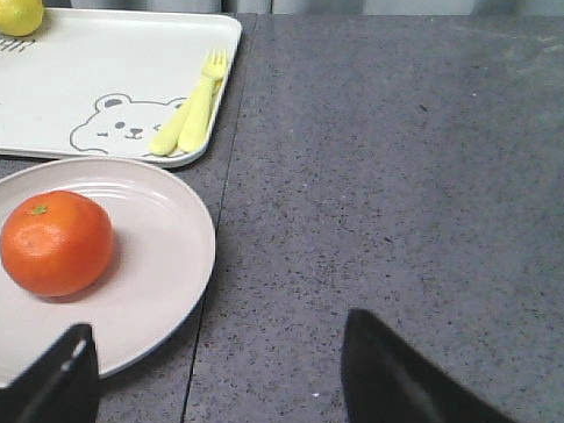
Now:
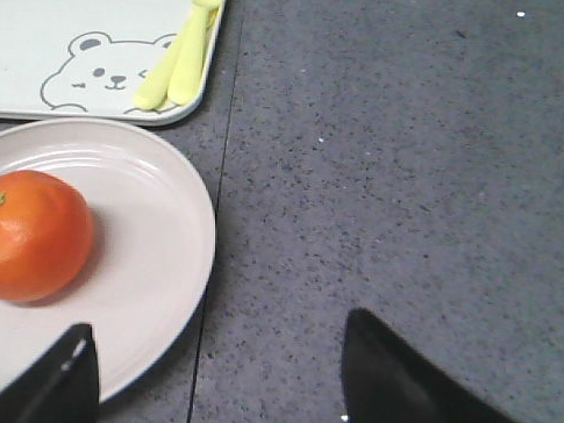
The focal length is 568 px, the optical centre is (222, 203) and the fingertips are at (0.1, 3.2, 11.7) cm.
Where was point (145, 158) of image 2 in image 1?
[159, 191]
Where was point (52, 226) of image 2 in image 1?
[84, 232]
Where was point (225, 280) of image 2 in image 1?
[221, 289]
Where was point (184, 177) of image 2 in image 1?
[191, 206]
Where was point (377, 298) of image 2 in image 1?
[346, 305]
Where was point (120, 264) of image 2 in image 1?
[133, 272]
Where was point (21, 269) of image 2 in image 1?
[57, 264]
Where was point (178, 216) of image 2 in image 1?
[184, 237]
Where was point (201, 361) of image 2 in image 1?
[199, 350]
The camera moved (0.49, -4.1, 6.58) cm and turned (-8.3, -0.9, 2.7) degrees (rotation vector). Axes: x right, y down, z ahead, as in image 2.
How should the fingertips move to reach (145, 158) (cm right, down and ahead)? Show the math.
In image 1: (159, 191)
Lens distortion: small
Corrected for the turn = (159, 191) rotated by (8.3, 0.9, -2.7) degrees = (165, 111)
Shift in y = 111 - 158 = -47 px
Pixels from centre = 111 - 203 = -92 px
Depth = (focal length * move down - pixels from centre * move ahead) / shift = (568 * (-4.1) - (-92) * 6.58) / (-47) = (-2328.8 - (-605.36)) / (-47) = -1723.44 / (-47) = 36.7 cm
Right of the camera = (x - centre x) * depth / focal length = (145 - 222) * 36.7 / 568 = -5.0 cm
Down from the camera = (y - centre y) * depth / focal length = (158 - 203) * 36.7 / 568 = -2.9 cm
Offset = (right, down, depth) - fingertips = (-5.0, -2.9, 36.7) - (0.1, 3.2, 11.7) = (-5.1, -6.1, 25.0) cm
Would closing now pinch that exact spot? no
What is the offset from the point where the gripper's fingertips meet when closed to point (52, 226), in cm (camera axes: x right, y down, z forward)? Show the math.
In image 1: (84, 232)
Lens distortion: small
Corrected for the turn = (84, 232) rotated by (8.3, 0.9, -2.7) degrees = (93, 156)
Shift in y = 156 - 226 = -70 px
Pixels from centre = 156 - 203 = -47 px
Depth = (focal length * move down - pixels from centre * move ahead) / shift = (568 * (-4.1) - (-47) * 6.58) / (-70) = (-2328.8 - (-309.26)) / (-70) = -2019.54 / (-70) = 28.9 cm
Right of the camera = (x - centre x) * depth / focal length = (52 - 222) * 28.9 / 568 = -8.6 cm
Down from the camera = (y - centre y) * depth / focal length = (226 - 203) * 28.9 / 568 = 1.2 cm
Offset = (right, down, depth) - fingertips = (-8.6, 1.2, 28.9) - (0.1, 3.2, 11.7) = (-8.7, -2.0, 17.2) cm
Would closing now pinch that exact spot? no
